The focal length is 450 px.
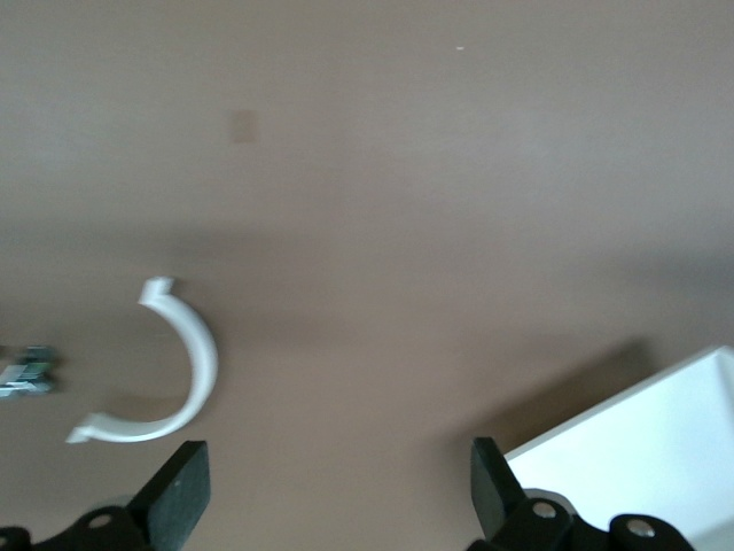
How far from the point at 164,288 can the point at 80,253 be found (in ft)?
0.28

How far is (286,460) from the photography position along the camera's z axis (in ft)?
1.62

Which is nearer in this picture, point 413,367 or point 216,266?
point 216,266

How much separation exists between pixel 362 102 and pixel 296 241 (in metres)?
0.15

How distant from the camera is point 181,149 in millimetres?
417

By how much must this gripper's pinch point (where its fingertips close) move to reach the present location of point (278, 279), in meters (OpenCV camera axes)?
(-0.083, -0.063, 0.286)

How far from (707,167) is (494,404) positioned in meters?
0.33

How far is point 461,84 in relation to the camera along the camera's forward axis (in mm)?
420

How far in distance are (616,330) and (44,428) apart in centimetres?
62.7

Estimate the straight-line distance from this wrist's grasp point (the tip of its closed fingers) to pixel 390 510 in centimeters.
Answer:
41.0

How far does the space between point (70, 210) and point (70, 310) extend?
0.329 feet

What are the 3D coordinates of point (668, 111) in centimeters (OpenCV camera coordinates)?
(29.5, -16.7, 43.7)

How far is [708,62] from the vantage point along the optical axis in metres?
0.43

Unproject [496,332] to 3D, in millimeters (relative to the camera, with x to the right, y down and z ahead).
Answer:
(135, 56, 477)

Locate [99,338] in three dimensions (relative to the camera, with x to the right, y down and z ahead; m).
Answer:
(-0.278, 0.059, 0.451)

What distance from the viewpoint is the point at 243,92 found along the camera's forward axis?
0.41 m

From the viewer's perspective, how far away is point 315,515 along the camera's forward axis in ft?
1.68

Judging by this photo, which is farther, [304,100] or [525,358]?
[525,358]

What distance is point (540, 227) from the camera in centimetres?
45.5

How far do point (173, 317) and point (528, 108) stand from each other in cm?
40.2

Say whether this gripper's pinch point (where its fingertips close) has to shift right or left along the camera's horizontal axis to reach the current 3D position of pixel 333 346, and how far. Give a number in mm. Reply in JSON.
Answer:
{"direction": "left", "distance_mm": 29}

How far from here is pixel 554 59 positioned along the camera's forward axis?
1.379 ft

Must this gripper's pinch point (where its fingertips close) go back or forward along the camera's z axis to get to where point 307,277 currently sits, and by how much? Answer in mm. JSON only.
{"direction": "forward", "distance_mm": 287}

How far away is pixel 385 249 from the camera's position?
450 mm
